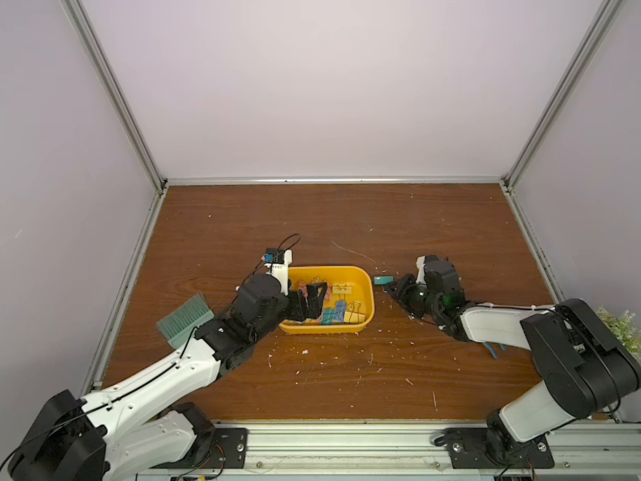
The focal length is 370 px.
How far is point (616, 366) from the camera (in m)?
0.459
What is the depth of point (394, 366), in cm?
85.8
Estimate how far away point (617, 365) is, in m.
0.460
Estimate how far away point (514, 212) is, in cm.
118.0
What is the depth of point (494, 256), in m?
1.094
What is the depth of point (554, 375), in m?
0.473
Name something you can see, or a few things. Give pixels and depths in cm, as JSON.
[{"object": "aluminium front rail", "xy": [639, 451], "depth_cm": 75.1}]
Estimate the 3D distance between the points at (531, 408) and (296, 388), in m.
0.460
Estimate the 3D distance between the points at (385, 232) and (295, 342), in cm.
42.1
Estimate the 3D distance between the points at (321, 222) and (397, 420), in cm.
56.2
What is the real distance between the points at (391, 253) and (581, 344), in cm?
57.7
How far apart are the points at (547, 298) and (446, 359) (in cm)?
34.8
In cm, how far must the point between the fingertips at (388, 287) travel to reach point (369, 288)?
6.5
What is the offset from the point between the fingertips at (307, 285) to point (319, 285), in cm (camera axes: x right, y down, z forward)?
2.6, -1.1, -6.2
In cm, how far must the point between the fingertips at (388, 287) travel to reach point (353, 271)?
9.9
